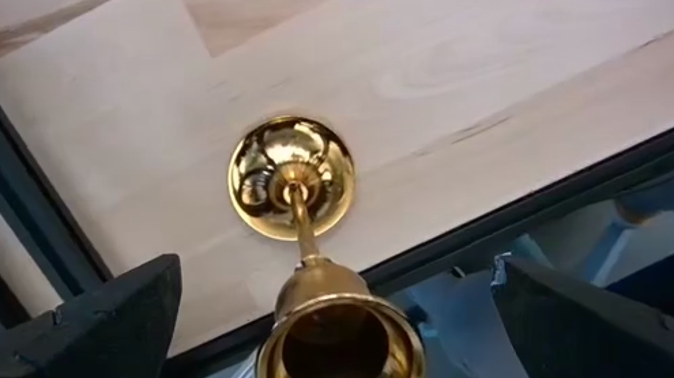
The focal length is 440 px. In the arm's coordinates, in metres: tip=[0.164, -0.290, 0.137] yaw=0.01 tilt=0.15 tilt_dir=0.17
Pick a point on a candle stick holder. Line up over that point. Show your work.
Candle stick holder: pixel (296, 196)
Where the gripper would land: (336, 275)
Error right in the picture: about 0.005 m (as if seen from straight overhead; perspective puts the point's pixel left of the landing spot)
Error up in the picture: about -0.012 m (as if seen from straight overhead; perspective puts the point's pixel above the landing spot)
Picture right, in the arm's axes = (cos(yaw), sin(yaw)) = (cos(0.01), sin(0.01)) = (1.000, 0.010)
Picture up, in the arm's axes = (-sin(yaw), cos(yaw)) = (-0.010, 1.000)
Move = error right * picture right + error up * picture up = 0.005 * (1.000, 0.010) + (-0.012) * (-0.010, 1.000) = (0.005, -0.012) m
New position = tip + move = (0.164, -0.290) + (0.005, -0.012) = (0.169, -0.302) m
Distance to move = sqrt(0.005^2 + (-0.012)^2) = 0.013 m
Already lined up (within 0.02 m)? 0.013 < 0.02, so yes
